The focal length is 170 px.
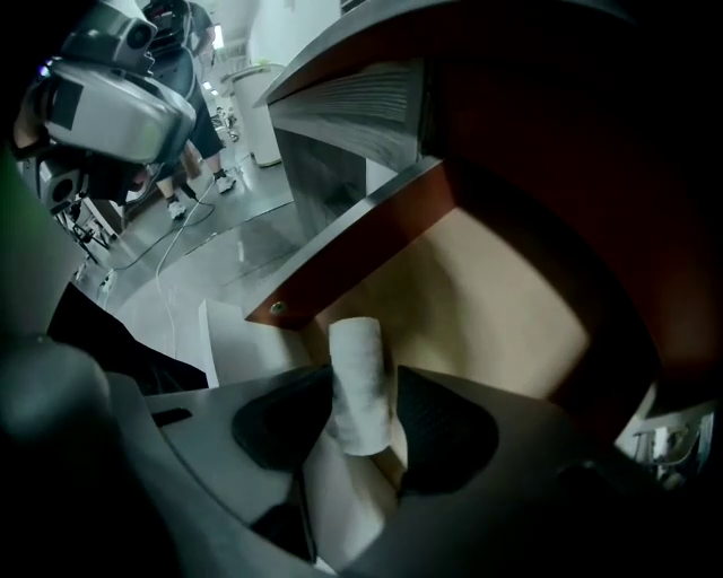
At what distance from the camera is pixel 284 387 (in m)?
0.061

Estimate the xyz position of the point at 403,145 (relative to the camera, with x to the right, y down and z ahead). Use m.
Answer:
(0.027, -0.096, 0.094)

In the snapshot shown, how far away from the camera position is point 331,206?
0.724 m

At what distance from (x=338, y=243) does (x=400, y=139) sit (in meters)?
0.084

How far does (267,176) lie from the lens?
989mm

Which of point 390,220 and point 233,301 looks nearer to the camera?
point 390,220

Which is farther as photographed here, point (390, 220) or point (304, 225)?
point (304, 225)

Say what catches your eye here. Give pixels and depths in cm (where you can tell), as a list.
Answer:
- open brown wooden drawer (486, 304)
- small white cylindrical roll (359, 350): 9.5 cm

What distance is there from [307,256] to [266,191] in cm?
113.5

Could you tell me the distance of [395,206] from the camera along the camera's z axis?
0.316 ft

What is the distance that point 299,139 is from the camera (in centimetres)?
44.8

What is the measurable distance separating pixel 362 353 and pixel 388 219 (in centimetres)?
8.2

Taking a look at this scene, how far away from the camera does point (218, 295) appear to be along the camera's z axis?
2.464 ft

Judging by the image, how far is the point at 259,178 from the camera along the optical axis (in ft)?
3.200

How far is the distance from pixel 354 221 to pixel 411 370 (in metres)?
0.087

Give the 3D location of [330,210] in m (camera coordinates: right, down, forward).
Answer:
(-0.150, -0.342, 0.720)

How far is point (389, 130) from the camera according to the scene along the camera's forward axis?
95 millimetres

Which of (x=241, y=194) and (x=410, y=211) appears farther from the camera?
(x=241, y=194)
